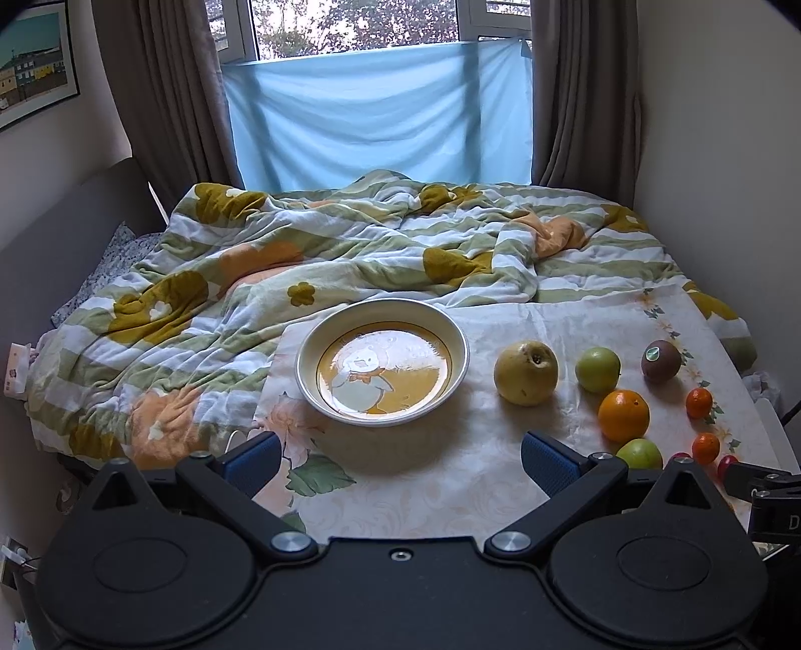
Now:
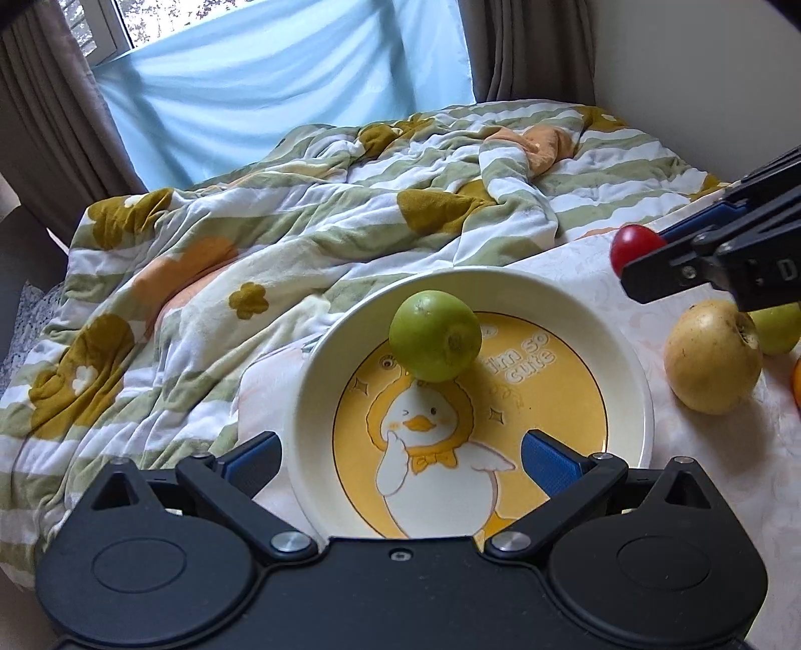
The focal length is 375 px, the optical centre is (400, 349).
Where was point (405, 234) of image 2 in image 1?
[422, 279]
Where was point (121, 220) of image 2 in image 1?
[221, 205]
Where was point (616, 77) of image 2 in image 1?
[652, 184]
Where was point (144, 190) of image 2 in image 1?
[241, 183]
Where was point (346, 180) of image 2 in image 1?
[398, 227]
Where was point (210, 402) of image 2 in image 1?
[254, 352]
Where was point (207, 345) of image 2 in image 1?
[263, 315]
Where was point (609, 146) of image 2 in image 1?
[614, 245]
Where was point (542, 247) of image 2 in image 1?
hidden
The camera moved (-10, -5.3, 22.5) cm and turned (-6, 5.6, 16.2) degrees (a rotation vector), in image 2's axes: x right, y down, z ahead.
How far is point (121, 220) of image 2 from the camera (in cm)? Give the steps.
Match in image 1: (221, 205)
Lens distortion: too large to triangulate
Depth by eye: about 65.7 cm
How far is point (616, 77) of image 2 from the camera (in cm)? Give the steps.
Match in image 1: (652, 184)
Lens distortion: too large to triangulate
Depth by eye: about 83.2 cm
